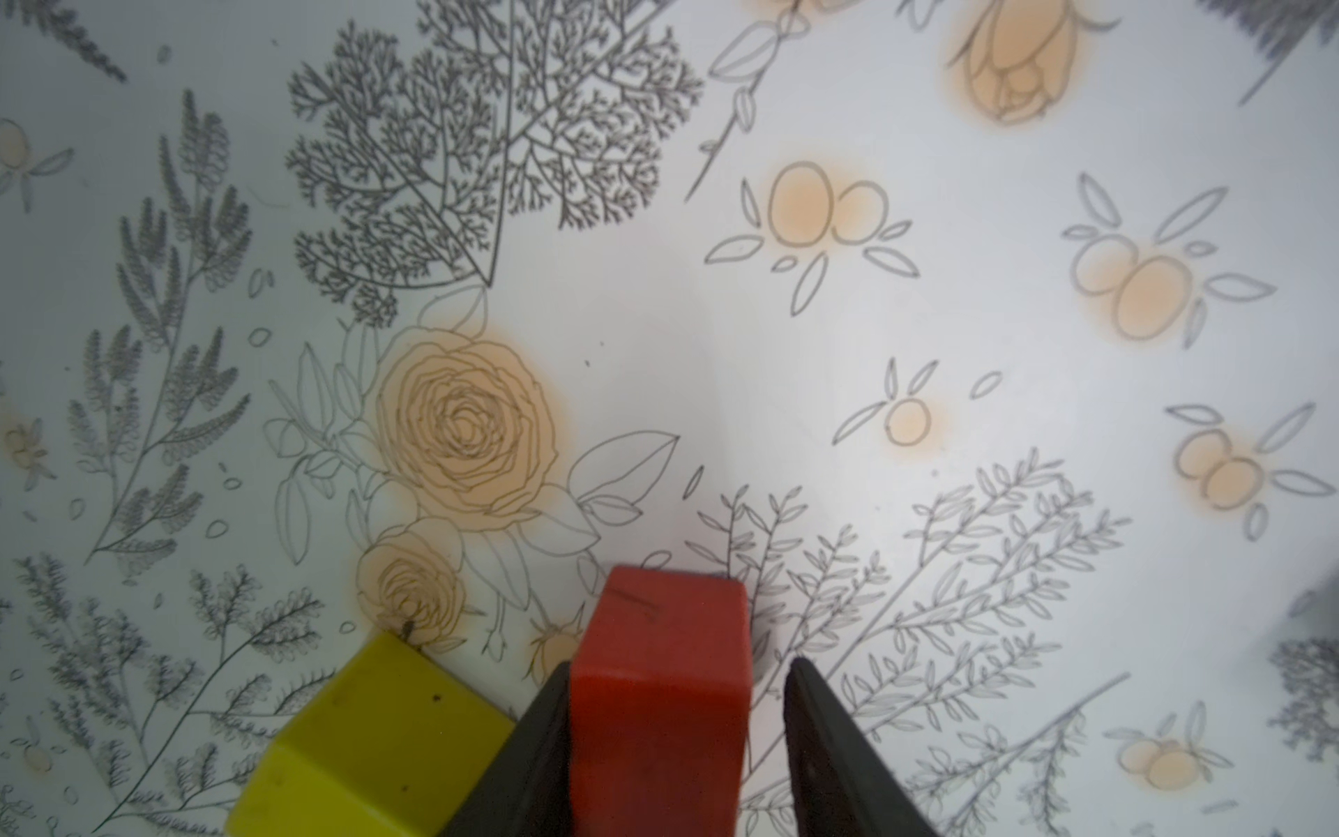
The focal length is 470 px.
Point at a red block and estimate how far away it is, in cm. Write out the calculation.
Pixel: (662, 667)
Edge pixels: (570, 702), (750, 702)
Size in the image = 750 - 570 = 180 px
True size ≈ 2.9 cm
Depth = focal length * true size / size in the image = 470 * 2.9 / 180 = 7.6 cm
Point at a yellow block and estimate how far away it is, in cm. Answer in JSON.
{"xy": [374, 765], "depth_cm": 9.1}
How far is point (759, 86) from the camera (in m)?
0.078
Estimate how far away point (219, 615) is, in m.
0.117
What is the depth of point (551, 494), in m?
0.100
